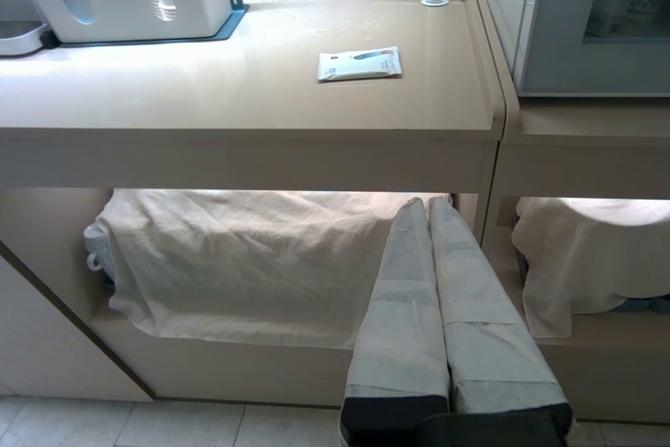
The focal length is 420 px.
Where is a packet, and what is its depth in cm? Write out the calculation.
Location: (366, 63)
Edge pixels: (317, 68), (399, 60)
Size in the image = √((399 − 317)² + (68 − 60)²) = 82 px
Physical size ≈ 12.1 cm
Distance = focal length × physical size / size in the image = 420 × 12.1 / 82 = 62.0 cm
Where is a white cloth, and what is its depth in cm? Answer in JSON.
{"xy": [613, 251], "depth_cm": 76.0}
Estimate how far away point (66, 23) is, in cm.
70.0
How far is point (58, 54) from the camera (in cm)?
70.2
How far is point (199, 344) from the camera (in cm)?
90.3
